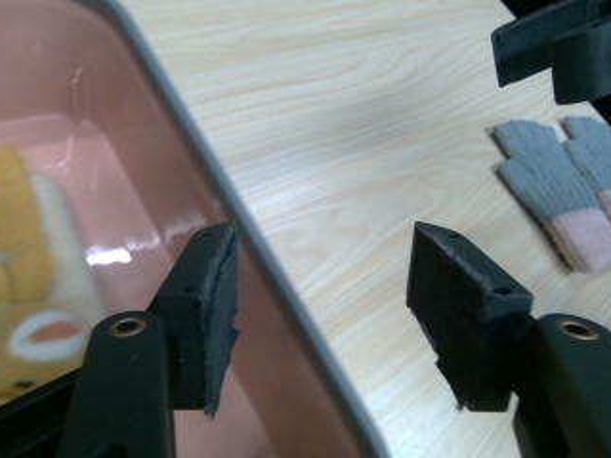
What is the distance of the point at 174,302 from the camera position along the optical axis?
0.231 feet

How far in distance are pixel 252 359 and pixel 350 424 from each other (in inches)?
2.43

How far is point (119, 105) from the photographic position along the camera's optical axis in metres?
0.21

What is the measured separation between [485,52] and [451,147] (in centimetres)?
17.5

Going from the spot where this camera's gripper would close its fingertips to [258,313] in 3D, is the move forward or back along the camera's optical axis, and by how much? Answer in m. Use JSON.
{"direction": "forward", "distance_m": 0.057}

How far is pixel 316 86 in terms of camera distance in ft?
1.11

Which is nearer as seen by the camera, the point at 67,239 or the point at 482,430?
the point at 67,239

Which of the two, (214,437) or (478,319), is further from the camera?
(214,437)

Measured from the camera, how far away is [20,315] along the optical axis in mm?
146

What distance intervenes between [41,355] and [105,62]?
5.54 inches

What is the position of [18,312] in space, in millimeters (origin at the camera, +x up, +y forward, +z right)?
(-31, 149, -107)

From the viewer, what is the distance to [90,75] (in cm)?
21.2

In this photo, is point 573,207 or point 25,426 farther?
point 573,207

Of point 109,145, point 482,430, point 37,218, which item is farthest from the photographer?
point 482,430

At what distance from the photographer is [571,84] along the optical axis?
14.5cm

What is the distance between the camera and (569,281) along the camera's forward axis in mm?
359

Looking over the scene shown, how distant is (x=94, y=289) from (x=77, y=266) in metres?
0.01

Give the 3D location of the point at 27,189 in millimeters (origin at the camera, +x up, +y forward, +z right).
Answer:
(19, 193, -134)

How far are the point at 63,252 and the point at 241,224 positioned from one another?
3.60 inches

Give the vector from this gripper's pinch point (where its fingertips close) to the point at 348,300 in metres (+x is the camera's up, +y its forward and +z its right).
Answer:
(-0.038, 0.152, 0.022)

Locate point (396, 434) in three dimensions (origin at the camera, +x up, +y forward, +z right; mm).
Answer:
(-119, 241, 52)

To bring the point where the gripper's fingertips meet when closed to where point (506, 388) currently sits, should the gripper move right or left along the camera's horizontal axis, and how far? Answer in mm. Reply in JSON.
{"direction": "right", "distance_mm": 31}

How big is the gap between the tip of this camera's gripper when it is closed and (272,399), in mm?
106

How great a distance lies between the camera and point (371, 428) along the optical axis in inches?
5.54

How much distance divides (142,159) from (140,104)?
0.03 meters

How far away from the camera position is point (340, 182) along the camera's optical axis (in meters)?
0.31

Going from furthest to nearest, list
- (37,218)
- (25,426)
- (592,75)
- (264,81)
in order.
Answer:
1. (264,81)
2. (37,218)
3. (592,75)
4. (25,426)
